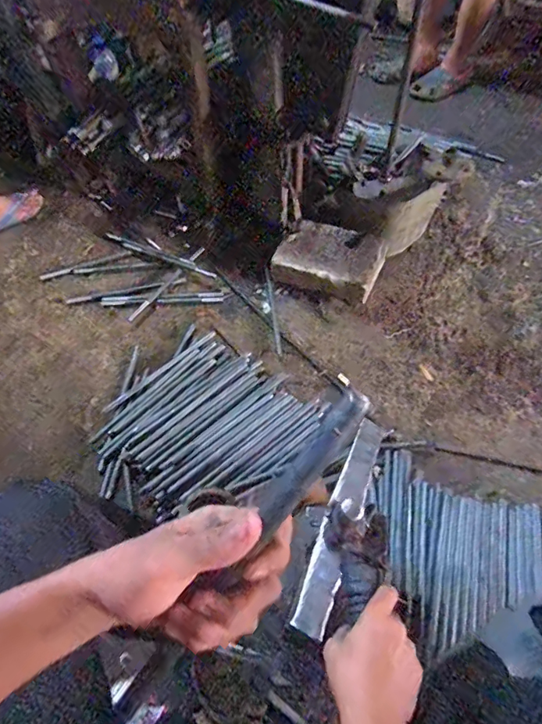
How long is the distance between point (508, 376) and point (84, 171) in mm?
1437

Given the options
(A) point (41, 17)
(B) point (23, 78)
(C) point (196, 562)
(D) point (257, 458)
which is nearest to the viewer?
(C) point (196, 562)

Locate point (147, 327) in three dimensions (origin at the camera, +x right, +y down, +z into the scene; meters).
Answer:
(-0.340, -0.096, 1.258)

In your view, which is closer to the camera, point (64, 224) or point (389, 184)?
point (389, 184)

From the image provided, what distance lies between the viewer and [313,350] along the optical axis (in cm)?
120.3

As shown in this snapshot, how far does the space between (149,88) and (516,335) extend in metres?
1.229

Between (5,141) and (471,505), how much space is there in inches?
64.11

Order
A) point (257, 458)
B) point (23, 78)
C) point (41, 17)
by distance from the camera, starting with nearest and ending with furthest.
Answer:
point (257, 458), point (41, 17), point (23, 78)

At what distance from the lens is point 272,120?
1.271m

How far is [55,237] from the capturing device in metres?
1.463

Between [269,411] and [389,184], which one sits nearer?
[269,411]

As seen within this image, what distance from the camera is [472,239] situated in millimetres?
1447

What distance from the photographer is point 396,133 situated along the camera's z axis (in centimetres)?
131.7

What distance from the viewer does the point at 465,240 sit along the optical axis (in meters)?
1.446

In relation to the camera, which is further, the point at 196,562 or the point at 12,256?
the point at 12,256

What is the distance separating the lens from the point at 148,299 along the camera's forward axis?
1.313m

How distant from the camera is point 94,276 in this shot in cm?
137.2

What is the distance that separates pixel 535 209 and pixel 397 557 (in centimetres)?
127.0

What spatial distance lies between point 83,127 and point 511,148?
61.05 inches

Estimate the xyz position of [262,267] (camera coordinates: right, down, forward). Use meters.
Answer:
(-0.027, -0.282, 1.350)

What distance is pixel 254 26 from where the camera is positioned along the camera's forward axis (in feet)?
3.627

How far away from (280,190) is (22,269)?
0.829 m

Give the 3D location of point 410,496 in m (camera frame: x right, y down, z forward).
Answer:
(0.290, 0.279, 0.946)
